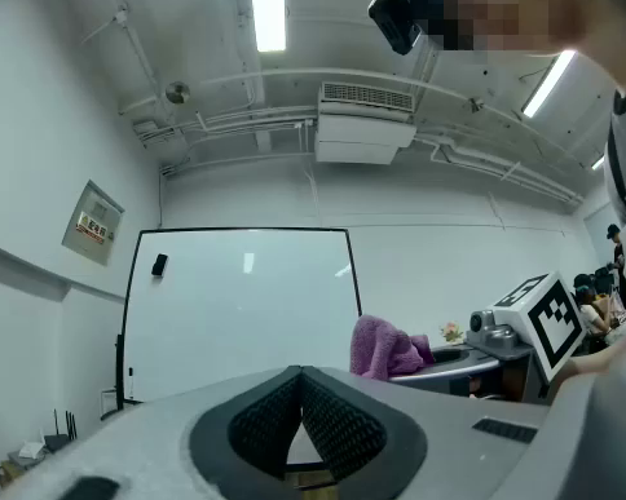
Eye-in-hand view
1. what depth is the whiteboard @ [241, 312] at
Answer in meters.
Around 0.83 m.
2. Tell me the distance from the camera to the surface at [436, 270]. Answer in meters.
Around 1.85 m.
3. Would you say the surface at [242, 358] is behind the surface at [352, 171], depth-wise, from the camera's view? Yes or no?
No
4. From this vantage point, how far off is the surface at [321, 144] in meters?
That's 1.86 m.
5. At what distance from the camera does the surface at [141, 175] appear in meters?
Approximately 1.55 m.
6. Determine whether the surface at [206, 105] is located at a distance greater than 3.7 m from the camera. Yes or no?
No
